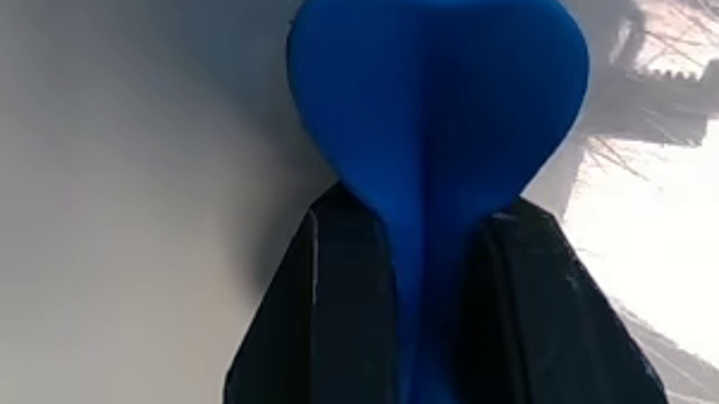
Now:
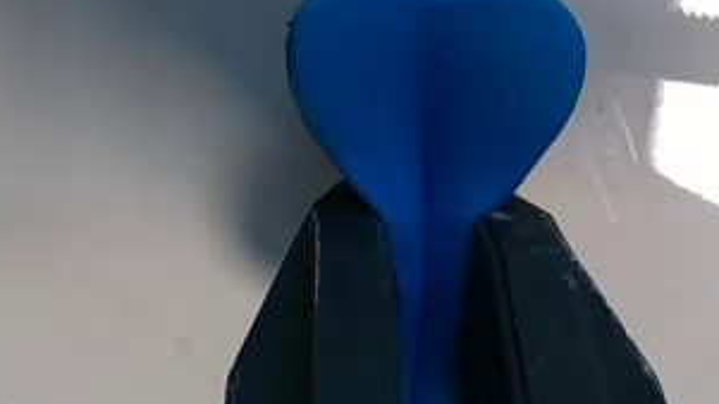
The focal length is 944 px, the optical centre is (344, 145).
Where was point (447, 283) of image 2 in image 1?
moved
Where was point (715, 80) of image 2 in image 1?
moved
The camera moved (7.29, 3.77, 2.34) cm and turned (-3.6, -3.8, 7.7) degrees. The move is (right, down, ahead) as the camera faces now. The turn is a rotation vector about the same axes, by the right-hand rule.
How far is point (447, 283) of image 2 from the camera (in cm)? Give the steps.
Match in image 1: it moved, so can't triangulate
Estimated depth ≈ 11.3 cm
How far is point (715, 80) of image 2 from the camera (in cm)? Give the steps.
Match in image 1: it moved, so can't triangulate
Estimated depth ≈ 14.0 cm
